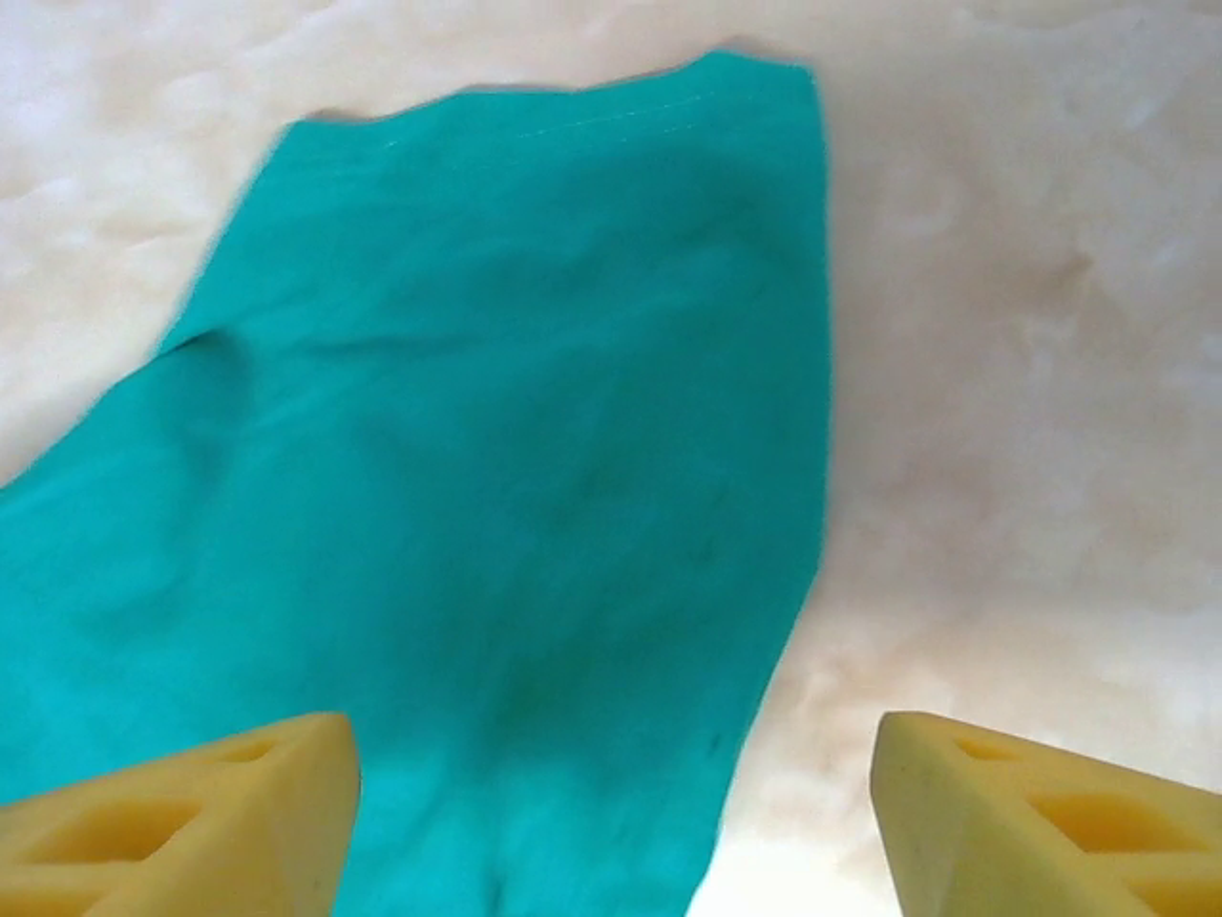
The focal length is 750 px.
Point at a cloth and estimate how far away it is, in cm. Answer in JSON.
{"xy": [461, 469], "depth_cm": 14.7}
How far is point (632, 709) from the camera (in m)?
0.143
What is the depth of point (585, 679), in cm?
14.5
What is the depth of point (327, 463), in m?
0.151
